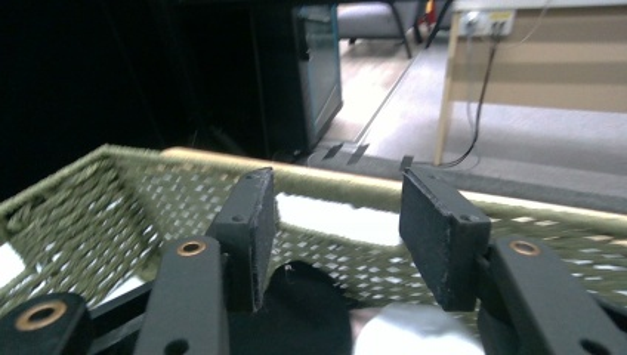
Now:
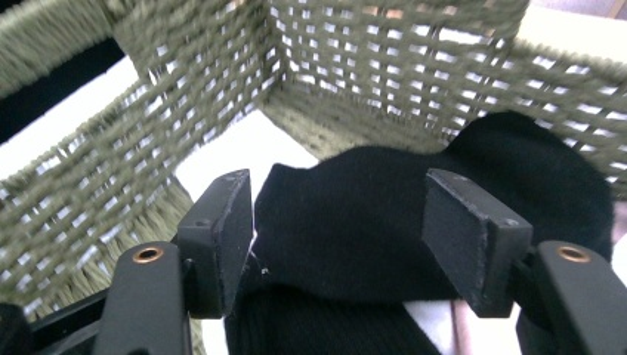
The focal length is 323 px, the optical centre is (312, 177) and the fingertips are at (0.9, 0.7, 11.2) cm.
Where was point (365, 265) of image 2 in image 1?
out of view
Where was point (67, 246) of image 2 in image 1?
out of view
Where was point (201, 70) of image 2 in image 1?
[84, 254]
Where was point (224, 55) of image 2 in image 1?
[104, 239]
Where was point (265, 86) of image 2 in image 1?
[143, 254]
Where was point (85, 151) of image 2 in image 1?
out of view
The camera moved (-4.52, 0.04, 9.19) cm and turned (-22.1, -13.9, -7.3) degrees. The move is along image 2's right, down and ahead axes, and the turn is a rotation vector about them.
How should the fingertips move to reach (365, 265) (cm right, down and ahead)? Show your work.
In image 1: out of view, so can't triangulate
Estimated depth ≈ 12.4 cm
Right of the camera = (x - centre x) * depth / focal length = (365 - 312) * 12.4 / 323 = 2.0 cm
Down from the camera = (y - centre y) * depth / focal length = (265 - 177) * 12.4 / 323 = 3.4 cm
Offset = (right, down, depth) - fingertips = (2.0, 3.4, 12.4) - (0.9, 0.7, 11.2) = (1.1, 2.7, 1.2) cm
If I closed now, would that point be between the fingertips? no
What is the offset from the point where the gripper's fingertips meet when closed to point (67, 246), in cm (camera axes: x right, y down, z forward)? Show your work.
In image 1: out of view, so can't triangulate
Estimated depth ≈ 17.0 cm
Right of the camera ≈ -13.1 cm
Down from the camera ≈ 3.7 cm
Offset = (right, down, depth) - fingertips = (-13.1, 3.7, 17.0) - (0.9, 0.7, 11.2) = (-14.0, 3.0, 5.8) cm
If I closed now, would that point be between the fingertips? no
